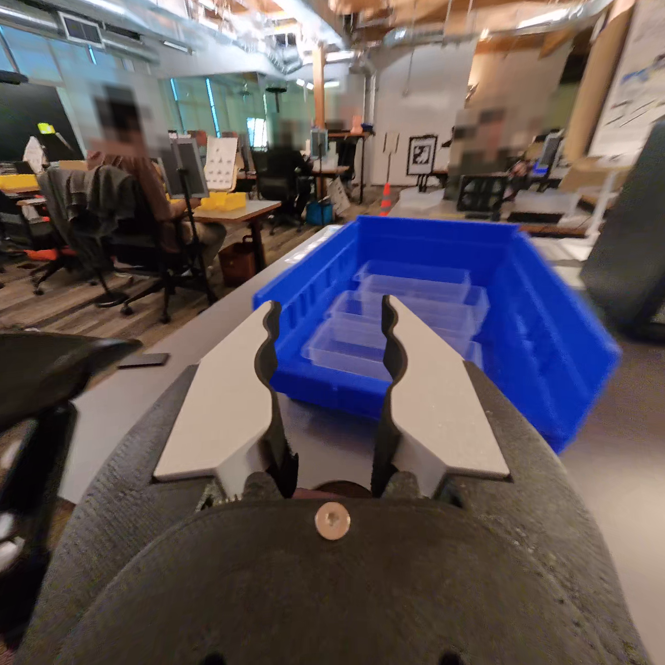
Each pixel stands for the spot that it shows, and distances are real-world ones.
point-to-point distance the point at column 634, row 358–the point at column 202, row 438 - 0.415 metres
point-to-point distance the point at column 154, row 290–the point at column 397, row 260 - 2.422 metres
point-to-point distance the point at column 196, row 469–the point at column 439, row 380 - 0.068 metres
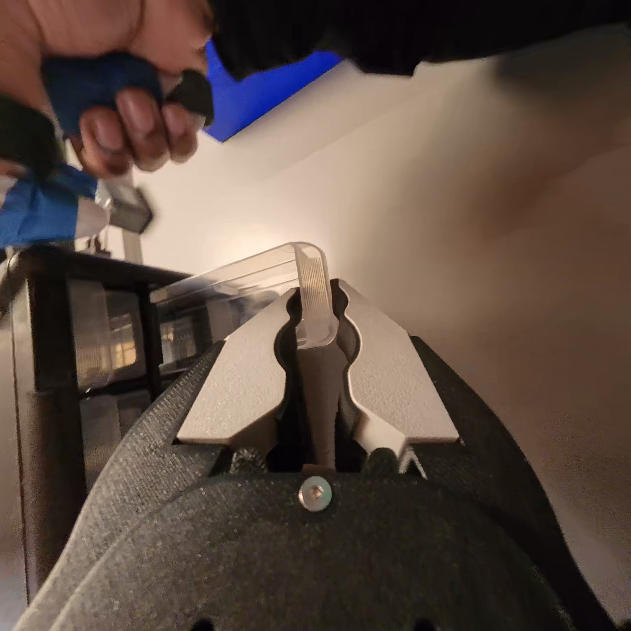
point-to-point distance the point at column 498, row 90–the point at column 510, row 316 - 0.193 metres
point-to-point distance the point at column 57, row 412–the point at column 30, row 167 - 0.099 metres
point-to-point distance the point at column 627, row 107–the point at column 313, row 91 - 0.274 metres
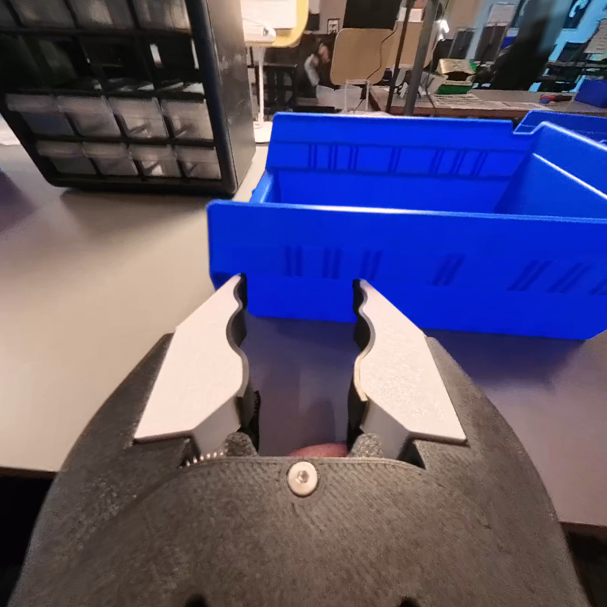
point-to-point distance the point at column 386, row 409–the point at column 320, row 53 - 2.434 metres
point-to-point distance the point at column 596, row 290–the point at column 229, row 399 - 0.219 metres
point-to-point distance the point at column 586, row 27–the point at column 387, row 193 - 6.761 metres
